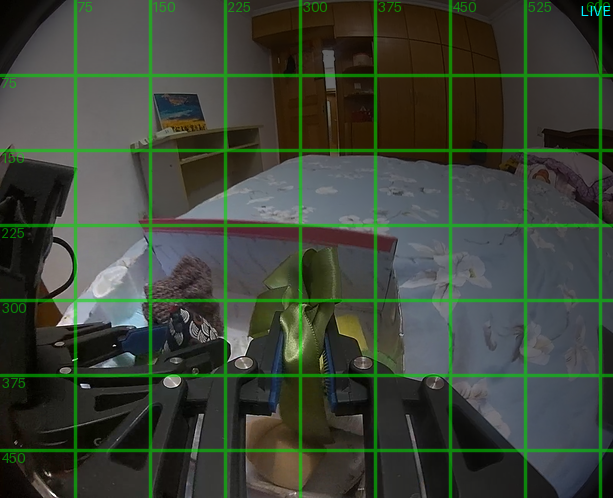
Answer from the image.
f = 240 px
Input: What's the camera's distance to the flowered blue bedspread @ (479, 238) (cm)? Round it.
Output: I'd say 33 centimetres.
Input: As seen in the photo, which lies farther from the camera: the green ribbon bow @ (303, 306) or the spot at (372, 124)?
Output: The spot at (372, 124) is the more distant one.
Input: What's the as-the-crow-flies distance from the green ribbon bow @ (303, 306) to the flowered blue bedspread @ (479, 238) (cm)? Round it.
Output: approx 39 centimetres
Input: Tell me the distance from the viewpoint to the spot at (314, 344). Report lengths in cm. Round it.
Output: It's 9 centimetres away.
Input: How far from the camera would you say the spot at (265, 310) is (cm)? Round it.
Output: It's about 13 centimetres away.
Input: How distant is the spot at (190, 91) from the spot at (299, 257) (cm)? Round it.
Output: About 210 centimetres, straight-line.
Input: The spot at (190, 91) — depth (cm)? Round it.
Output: About 141 centimetres from the camera.
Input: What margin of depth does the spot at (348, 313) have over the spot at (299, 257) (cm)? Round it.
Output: Roughly 8 centimetres.
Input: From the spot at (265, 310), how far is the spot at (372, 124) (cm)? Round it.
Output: Straight line: 291 centimetres.
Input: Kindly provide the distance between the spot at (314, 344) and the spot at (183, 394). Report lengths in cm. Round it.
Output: Approximately 6 centimetres.
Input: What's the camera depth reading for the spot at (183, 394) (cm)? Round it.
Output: Estimated at 6 centimetres.
